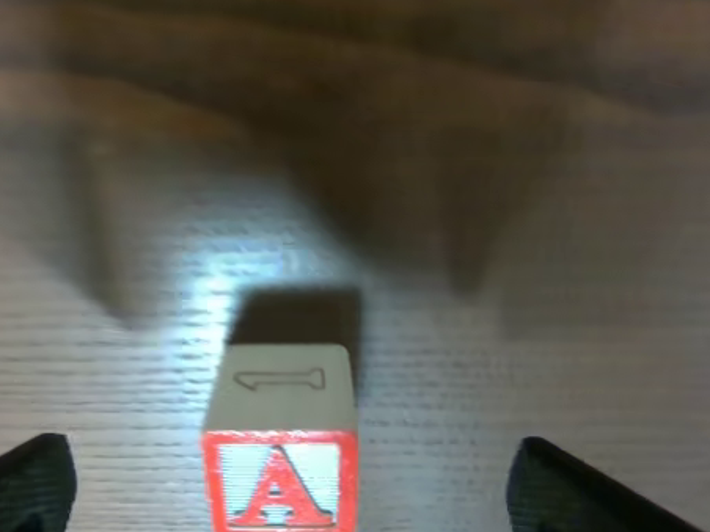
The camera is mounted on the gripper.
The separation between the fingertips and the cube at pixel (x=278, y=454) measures 0.3 centimetres.
